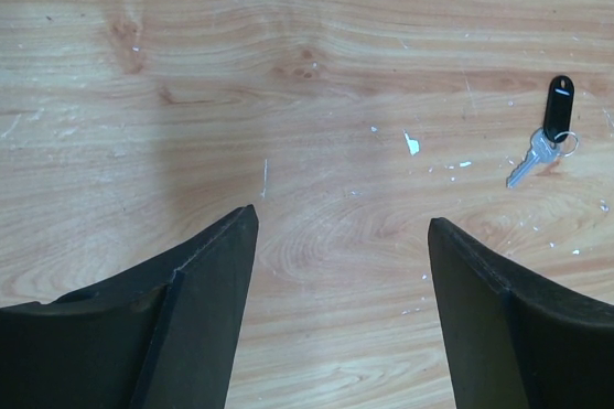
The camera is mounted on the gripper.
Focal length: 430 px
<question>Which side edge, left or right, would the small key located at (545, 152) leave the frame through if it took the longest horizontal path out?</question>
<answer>left</answer>
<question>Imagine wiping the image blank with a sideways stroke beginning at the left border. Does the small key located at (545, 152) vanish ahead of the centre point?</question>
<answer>no</answer>
